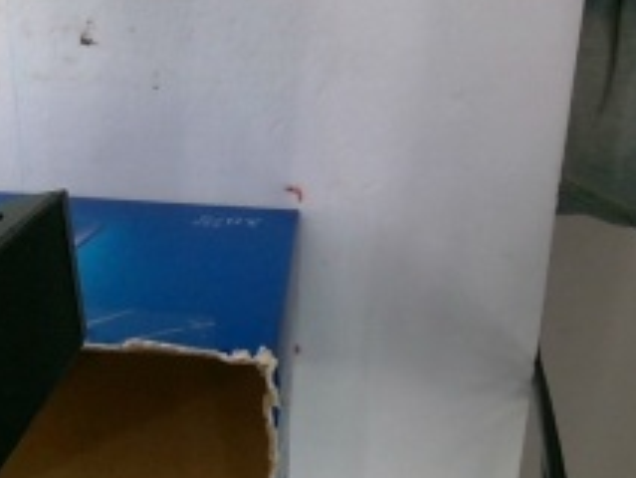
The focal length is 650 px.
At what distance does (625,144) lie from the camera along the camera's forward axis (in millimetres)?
416

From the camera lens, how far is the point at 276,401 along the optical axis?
0.212 meters

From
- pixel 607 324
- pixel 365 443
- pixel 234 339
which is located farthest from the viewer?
pixel 607 324

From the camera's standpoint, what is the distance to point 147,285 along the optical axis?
247mm

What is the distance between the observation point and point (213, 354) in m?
0.204

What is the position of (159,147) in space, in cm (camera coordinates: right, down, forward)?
(-8.4, -4.9, 34.5)

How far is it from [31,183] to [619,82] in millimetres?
366

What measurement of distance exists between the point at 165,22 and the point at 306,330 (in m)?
0.184

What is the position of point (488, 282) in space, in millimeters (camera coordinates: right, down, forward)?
(96, 24, 367)

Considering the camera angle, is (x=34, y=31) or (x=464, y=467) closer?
(x=34, y=31)

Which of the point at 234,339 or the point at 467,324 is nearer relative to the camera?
the point at 234,339

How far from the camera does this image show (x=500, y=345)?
1.242ft

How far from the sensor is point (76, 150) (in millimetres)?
346

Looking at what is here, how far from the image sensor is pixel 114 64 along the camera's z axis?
33.2 centimetres

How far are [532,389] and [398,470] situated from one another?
9.5 cm

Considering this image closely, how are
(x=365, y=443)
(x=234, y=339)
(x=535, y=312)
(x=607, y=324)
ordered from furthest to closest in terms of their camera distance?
(x=607, y=324) > (x=365, y=443) > (x=535, y=312) > (x=234, y=339)

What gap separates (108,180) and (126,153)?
0.018 meters

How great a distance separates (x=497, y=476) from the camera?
40.5cm

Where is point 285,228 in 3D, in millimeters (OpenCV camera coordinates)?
(-16, -6, 323)

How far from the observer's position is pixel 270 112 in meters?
0.339

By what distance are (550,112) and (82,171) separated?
25.2 centimetres

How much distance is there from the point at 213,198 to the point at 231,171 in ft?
0.060

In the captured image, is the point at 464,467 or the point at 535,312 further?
the point at 464,467
